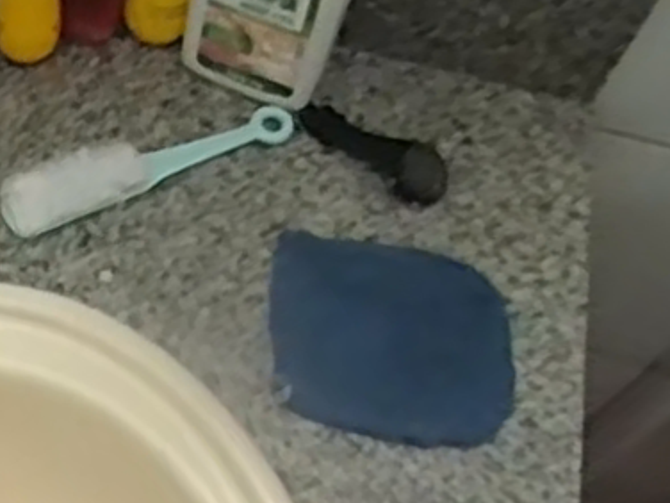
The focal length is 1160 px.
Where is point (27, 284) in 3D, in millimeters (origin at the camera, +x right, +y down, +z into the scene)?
(-188, 22, 708)

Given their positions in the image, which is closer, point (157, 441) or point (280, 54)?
point (157, 441)

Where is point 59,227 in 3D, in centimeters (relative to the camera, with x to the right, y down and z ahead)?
(-17.2, -1.4, 72.3)

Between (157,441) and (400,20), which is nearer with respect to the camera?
(157,441)

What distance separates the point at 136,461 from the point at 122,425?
0.02 m

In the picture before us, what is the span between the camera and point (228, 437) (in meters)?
0.68

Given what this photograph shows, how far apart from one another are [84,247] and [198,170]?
0.309 feet

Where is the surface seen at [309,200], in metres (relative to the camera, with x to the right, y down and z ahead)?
(-0.018, -0.033, 0.776)

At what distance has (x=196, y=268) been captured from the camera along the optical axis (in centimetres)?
73.6

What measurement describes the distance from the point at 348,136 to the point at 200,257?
0.453 feet

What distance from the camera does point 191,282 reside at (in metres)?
0.73

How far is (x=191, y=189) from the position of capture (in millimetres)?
764

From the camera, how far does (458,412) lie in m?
0.73

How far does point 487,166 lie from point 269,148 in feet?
0.47

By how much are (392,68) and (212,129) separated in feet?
0.47

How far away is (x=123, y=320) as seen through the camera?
70.7 centimetres

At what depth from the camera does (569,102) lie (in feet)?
2.80

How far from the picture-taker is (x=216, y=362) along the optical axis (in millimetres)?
707

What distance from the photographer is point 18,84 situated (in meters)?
0.77

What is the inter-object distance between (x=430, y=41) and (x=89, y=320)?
0.32 metres
